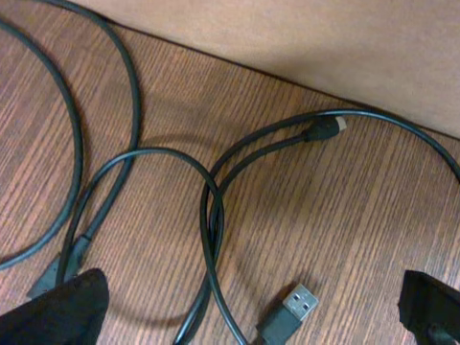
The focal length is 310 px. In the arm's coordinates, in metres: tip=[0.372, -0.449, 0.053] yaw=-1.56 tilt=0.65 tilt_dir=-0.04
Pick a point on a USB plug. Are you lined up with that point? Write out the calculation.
USB plug: at (290, 311)
Where the gripper would land, going straight down: (254, 269)
Gap right in the picture ≈ 0.018 m
Gap up in the picture ≈ -0.018 m
Picture right, in the arm's axes = (cos(yaw), sin(yaw)) = (cos(-1.56), sin(-1.56)) = (0.011, -1.000)
Picture up, in the arm's axes = (-sin(yaw), cos(yaw)) = (1.000, 0.011)
Move = gap right × picture right + gap up × picture up = 0.018 × (0.011, -1.000) + (-0.018) × (1.000, 0.011) = (-0.018, -0.018) m
Target = tip + move = (0.372, -0.449) + (-0.018, -0.018) = (0.354, -0.467) m
Length of the move = √((-0.018)² + (-0.018)²) = 0.025 m
Lined up (within 0.02 m)? 0.025 ≥ 0.02, so no
